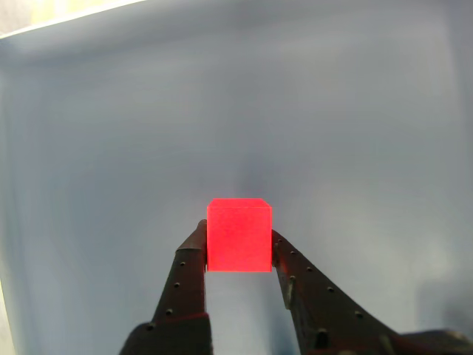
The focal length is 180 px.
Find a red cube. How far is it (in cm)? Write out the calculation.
Position in the image: (238, 234)
Opposite edges: (206, 235), (271, 235)
Apparent size = 271 - 206 = 65 px
True size ≈ 3.8 cm
Distance = focal length * true size / apparent size = 180 * 3.8 / 65 = 10.5 cm
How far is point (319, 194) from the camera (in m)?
0.192
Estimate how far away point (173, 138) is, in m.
0.194
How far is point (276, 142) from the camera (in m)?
0.192
